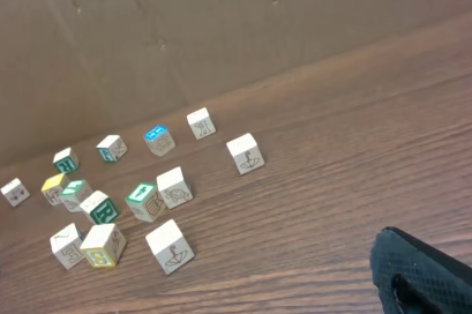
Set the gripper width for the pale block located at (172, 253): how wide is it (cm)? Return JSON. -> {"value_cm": 3.0}
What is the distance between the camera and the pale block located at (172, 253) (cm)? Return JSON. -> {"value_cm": 33.2}
